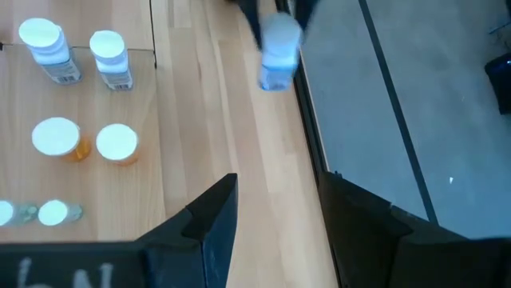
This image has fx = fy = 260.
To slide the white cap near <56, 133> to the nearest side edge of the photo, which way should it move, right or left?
Left

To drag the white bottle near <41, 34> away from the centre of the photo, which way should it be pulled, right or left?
Left

